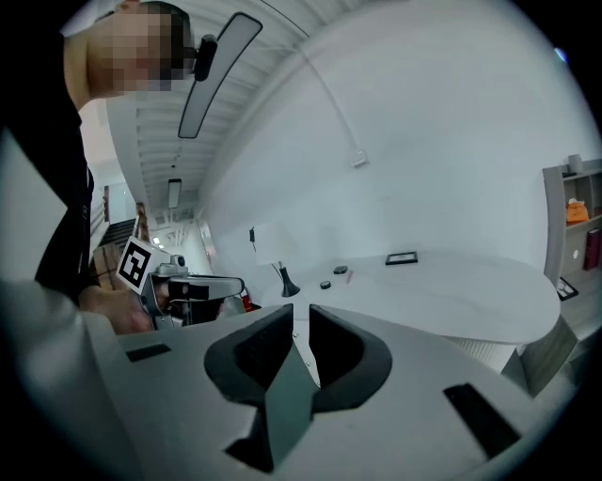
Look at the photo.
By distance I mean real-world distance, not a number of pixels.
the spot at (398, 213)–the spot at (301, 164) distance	0.728 m.
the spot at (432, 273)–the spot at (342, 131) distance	0.875 m.
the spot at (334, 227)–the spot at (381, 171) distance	0.450 m.
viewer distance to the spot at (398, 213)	0.666 m.
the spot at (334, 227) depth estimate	0.939 m.
